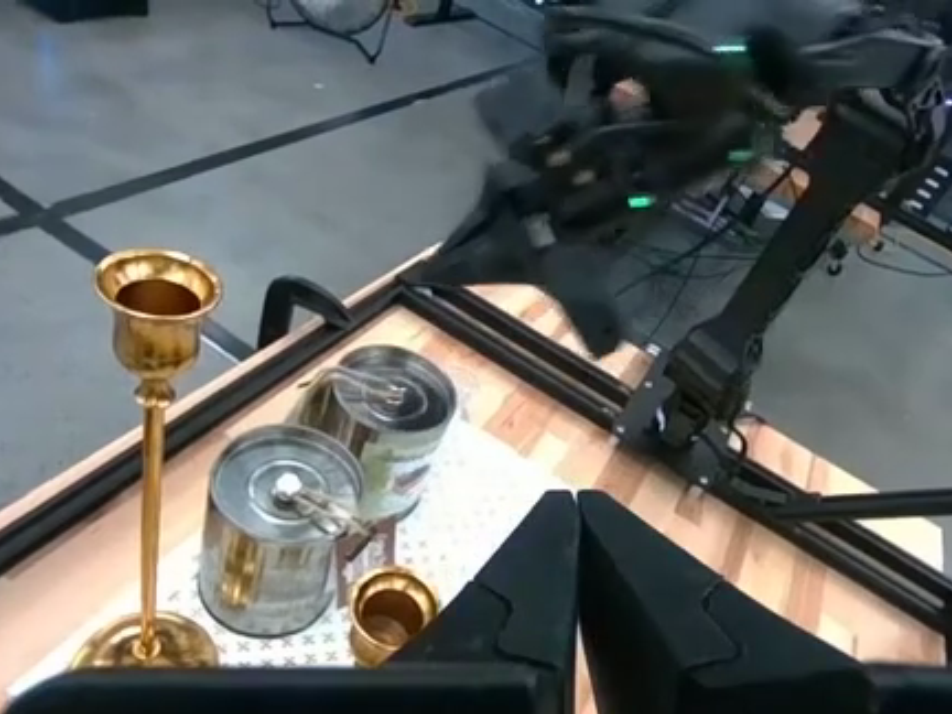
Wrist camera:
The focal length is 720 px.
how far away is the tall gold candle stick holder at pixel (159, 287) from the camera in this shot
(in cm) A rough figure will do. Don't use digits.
twenty-one centimetres
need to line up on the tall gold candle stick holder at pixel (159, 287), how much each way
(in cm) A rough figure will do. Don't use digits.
left twelve centimetres, up two centimetres
